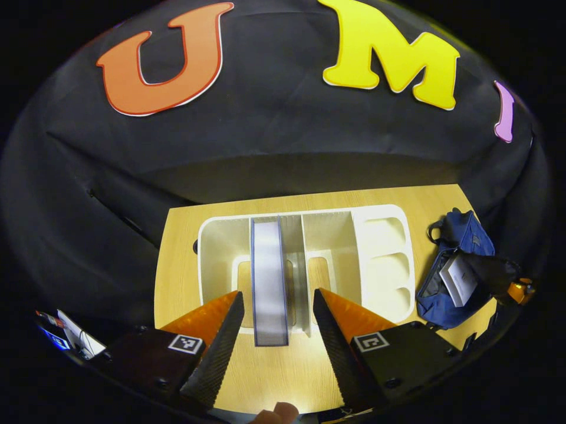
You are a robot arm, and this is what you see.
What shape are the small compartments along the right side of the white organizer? They are rounded, with curved, scalloped edges.
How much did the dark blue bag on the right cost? I can't tell from the photo.
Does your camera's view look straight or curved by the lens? Curved, like a fisheye view.
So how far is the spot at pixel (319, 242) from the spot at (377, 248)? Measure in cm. My estimate is 13.7 centimetres.
